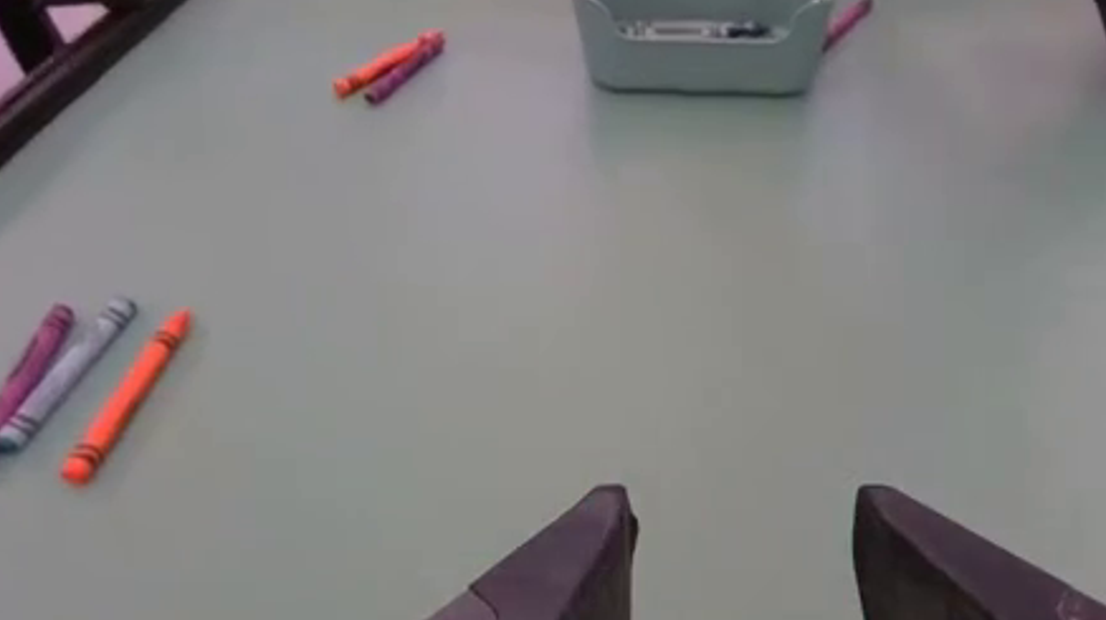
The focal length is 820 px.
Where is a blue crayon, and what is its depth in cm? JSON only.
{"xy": [89, 347], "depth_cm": 32.0}
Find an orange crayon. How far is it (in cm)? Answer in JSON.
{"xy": [107, 428], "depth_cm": 29.0}
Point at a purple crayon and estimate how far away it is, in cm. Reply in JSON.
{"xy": [34, 365], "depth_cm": 31.0}
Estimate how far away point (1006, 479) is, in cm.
29.3
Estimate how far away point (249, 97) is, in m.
0.472
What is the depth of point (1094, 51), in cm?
54.3
